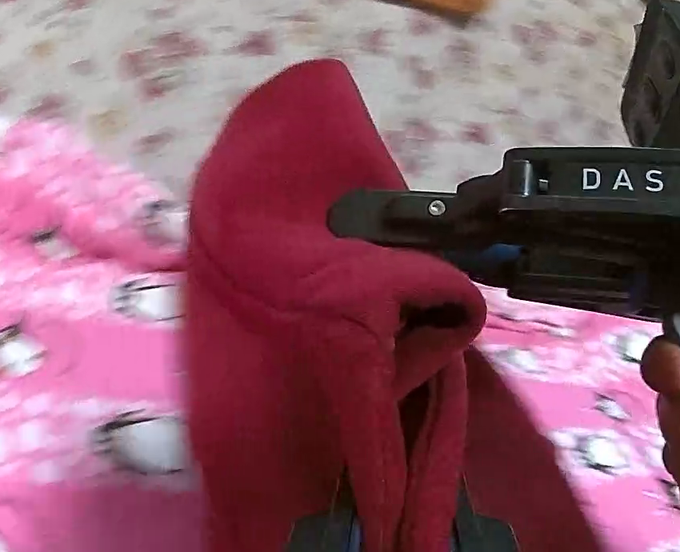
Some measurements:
Depth to point [124, 134], please. A rough figure will do. Use a full sentence. Answer: Relative to the camera, point [124, 134] sits at a depth of 0.38 meters.
Distance, point [307, 198] to point [200, 530]? A rough figure will do. Use a full sentence. Answer: The actual distance between point [307, 198] and point [200, 530] is close to 0.16 meters.
What's the camera depth reading for point [435, 489]? A rough figure will do. Use a full sentence. Answer: Point [435, 489] is at a depth of 0.09 meters.
How far from the camera would you say point [167, 229] is? A rough figure will do. Use a full sentence. Answer: The camera depth at point [167, 229] is 0.36 meters.
Which object, point [38, 279] or point [177, 133], has more distance to the camera? Use a full sentence. Answer: Of point [38, 279] and point [177, 133], the one sitting further away is point [177, 133].
What's the depth of point [307, 198] in this frame? A rough figure will do. Use a full sentence. Answer: The distance from the camera to point [307, 198] is 0.16 meters.
I need to know: is point [200, 530] over 0.51 meters from the camera? Reply YES or NO. Answer: NO.
